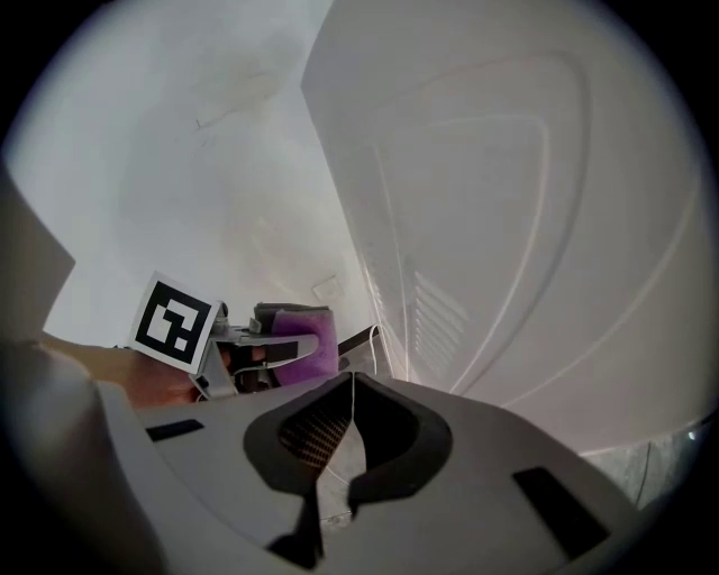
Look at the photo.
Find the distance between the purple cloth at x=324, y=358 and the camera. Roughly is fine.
around 22 centimetres
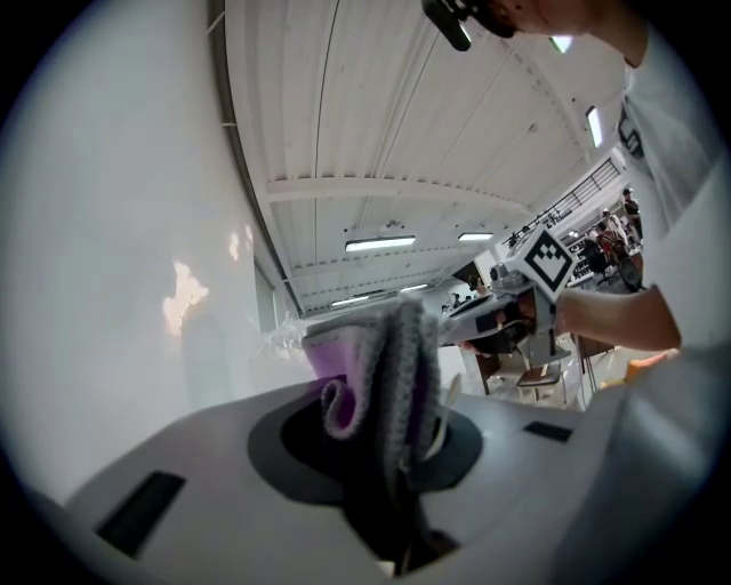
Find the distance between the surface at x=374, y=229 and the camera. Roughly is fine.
around 267 centimetres
